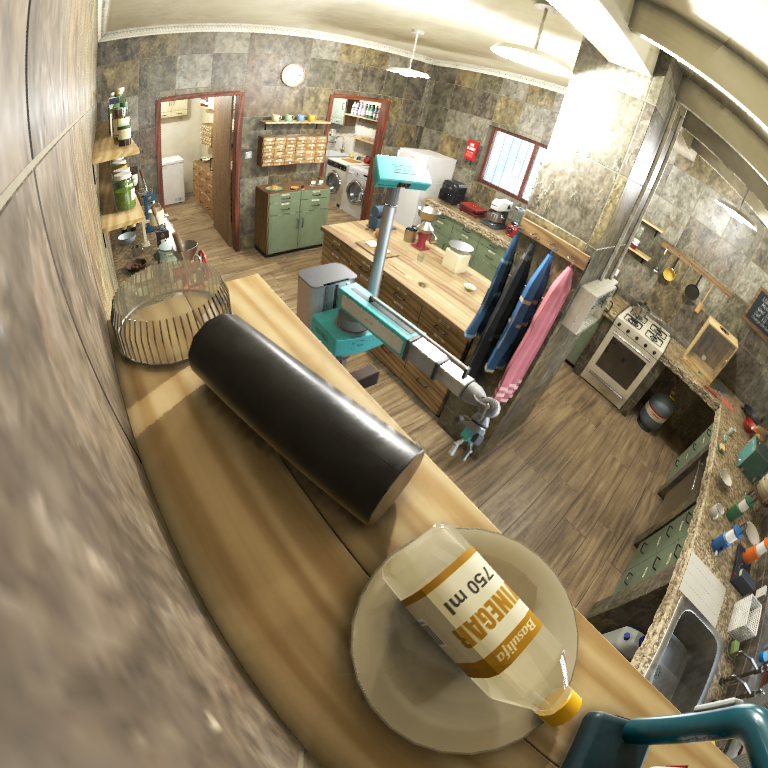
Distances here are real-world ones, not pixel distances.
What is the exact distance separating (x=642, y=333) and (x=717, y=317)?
0.97m

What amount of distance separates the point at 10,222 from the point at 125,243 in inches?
128.84

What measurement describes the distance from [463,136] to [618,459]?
14.698 ft

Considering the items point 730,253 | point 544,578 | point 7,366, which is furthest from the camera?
point 730,253

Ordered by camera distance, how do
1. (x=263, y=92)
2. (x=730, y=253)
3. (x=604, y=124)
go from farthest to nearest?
(x=263, y=92)
(x=730, y=253)
(x=604, y=124)

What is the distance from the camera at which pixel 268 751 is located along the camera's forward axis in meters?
0.14

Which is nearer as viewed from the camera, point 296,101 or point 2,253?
point 2,253

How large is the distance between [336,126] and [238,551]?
7773 millimetres

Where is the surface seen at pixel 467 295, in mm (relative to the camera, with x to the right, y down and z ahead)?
(630, -668, 2683)

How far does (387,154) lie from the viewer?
15.593 feet

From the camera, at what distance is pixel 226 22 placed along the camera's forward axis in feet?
6.98

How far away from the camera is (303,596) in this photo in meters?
0.33

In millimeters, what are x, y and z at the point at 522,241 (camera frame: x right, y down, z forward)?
(746, -767, 1791)

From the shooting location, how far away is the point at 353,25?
2343mm

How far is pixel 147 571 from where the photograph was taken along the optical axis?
0.18 m

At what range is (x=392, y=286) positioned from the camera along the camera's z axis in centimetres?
274.7

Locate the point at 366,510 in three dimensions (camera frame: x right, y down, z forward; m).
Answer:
(-0.017, 0.124, 0.347)

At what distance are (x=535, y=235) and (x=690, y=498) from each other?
218.9 cm

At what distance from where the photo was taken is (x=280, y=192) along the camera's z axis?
3791 millimetres

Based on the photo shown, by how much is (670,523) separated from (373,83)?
226.39 inches

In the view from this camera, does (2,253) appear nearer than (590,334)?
Yes

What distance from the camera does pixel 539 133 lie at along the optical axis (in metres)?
3.44

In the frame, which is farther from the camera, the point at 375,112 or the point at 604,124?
the point at 375,112
